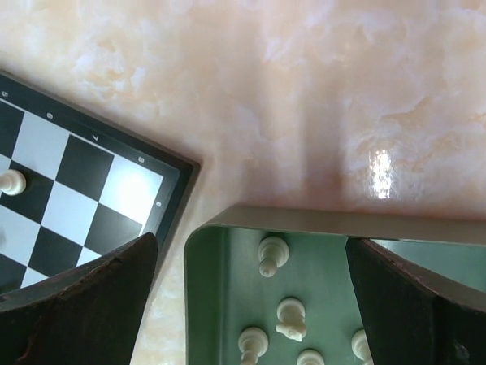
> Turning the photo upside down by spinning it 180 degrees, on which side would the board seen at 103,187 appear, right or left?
Right
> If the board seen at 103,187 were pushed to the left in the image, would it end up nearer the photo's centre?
No
